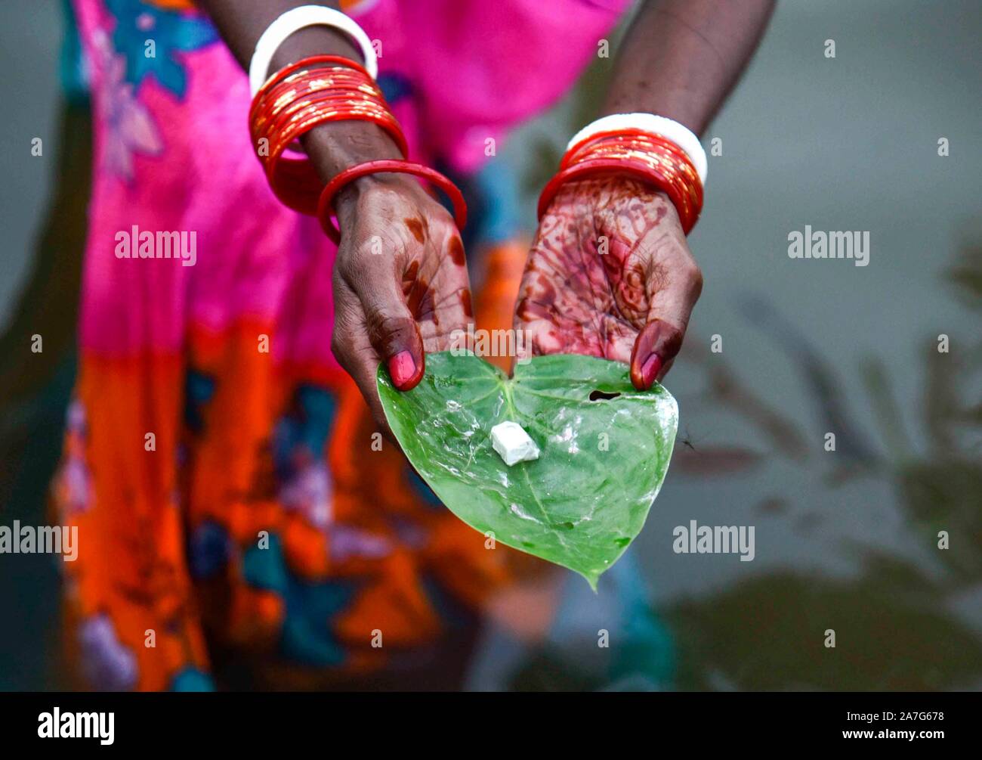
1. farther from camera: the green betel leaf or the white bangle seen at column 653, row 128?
The white bangle.
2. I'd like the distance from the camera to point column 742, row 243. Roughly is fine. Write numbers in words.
Eight hundred eighty-five millimetres.
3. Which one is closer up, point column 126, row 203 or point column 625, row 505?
Point column 625, row 505.
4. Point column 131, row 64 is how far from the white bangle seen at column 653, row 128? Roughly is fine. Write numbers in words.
Three hundred thirty-nine millimetres.
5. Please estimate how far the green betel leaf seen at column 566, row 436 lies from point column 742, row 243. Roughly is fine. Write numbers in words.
Three hundred fifty-two millimetres.
